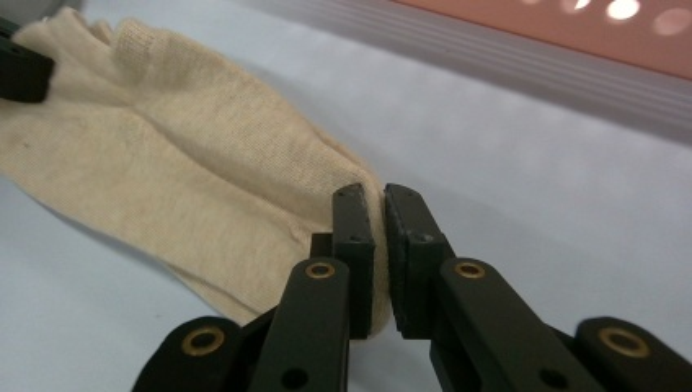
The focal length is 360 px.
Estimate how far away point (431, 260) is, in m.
0.072
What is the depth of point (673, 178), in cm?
12.0
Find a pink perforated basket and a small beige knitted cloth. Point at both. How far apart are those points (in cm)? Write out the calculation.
Pink perforated basket: pixel (635, 31), depth ~ 12.5 cm
Small beige knitted cloth: pixel (164, 151), depth ~ 12.9 cm
Offset in the image plane ~ 17.4 cm
Depth offset = 12.9 - 12.5 = 0.4 cm
Straight-line distance = sqrt(offset in the image plane**2 + depth offset**2) = sqrt(17.4**2 + 0.4**2) = 17.4 cm
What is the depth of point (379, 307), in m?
0.092
